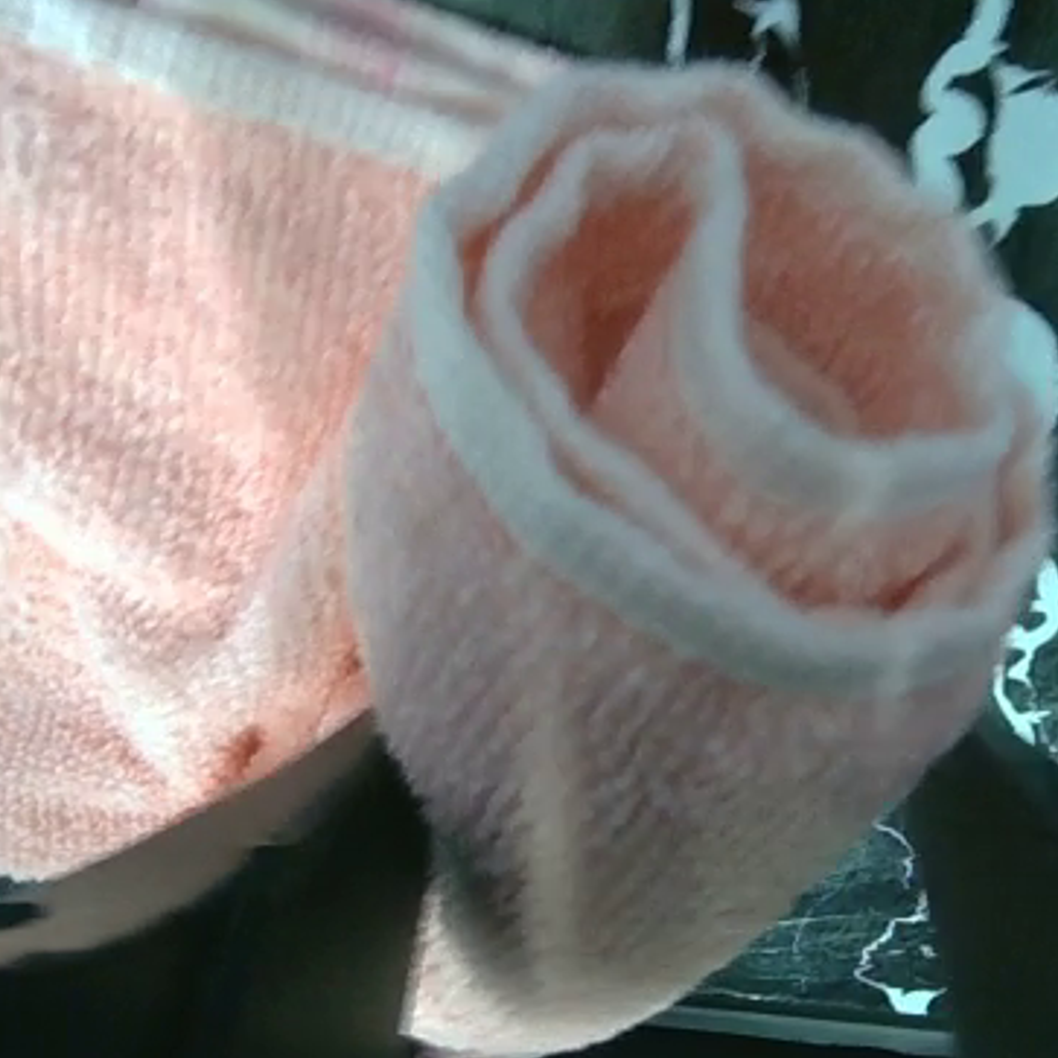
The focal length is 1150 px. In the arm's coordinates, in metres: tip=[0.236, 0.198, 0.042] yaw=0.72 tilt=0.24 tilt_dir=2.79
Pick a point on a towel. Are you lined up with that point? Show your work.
Towel: at (269, 354)
Spot straight below the gripper: (671, 706)
Offset right in the image ≈ -0.055 m
Offset up in the image ≈ 0.038 m
Image right, in the arm's axes = (cos(yaw), sin(yaw)) = (cos(0.72), sin(0.72)) = (0.752, 0.659)
Image up, in the arm's axes = (-sin(yaw), cos(yaw)) = (-0.659, 0.752)
Move = offset right × image right + offset up × image up = -0.055 × (0.752, 0.659) + 0.038 × (-0.659, 0.752) = (-0.066, -0.008) m
Goal = tip + move = (0.236, 0.198) + (-0.066, -0.008) = (0.170, 0.190) m
Length of the move = √((-0.066)² + (-0.008)²) = 0.066 m
Lined up (within 0.02 m)? 0.066 ≥ 0.02, so no
